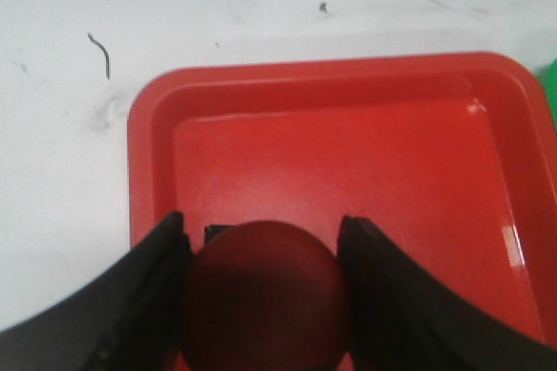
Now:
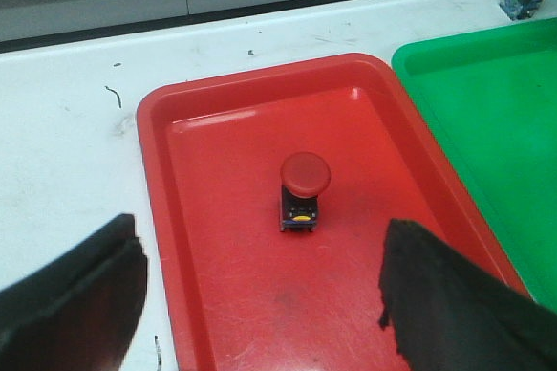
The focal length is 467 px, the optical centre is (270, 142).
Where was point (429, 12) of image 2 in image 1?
out of view
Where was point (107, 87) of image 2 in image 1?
[91, 37]
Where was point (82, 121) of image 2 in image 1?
[46, 95]
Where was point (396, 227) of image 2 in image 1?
on the gripper
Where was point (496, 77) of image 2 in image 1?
out of view
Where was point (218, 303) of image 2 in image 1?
out of view
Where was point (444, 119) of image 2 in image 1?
out of view
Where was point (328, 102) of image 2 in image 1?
[427, 122]
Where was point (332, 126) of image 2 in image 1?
[427, 167]
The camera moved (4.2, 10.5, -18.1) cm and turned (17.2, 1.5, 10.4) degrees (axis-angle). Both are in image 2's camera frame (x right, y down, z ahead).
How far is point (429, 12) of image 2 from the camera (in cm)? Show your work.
Same point in image 1: out of view, so can't triangulate
Depth by eye ≈ 58.7 cm
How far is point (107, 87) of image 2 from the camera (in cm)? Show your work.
Same point in image 1: (91, 37)
Lens distortion: small
With the camera's turn undone = (91, 37) rotated by (-17.2, -1.5, -10.4) degrees = (76, 213)
Parallax in y = 213 - 87 = 126 px
Pixels from centre = 213 - 142 = 71 px
Depth = (focal length · move down - pixels from centre · move ahead) / parallax = (467 · 10.5 - 71 · (-18.1)) / 126 = (4903.5 - (-1285.1)) / 126 = 6188.6 / 126 = 49.1 cm
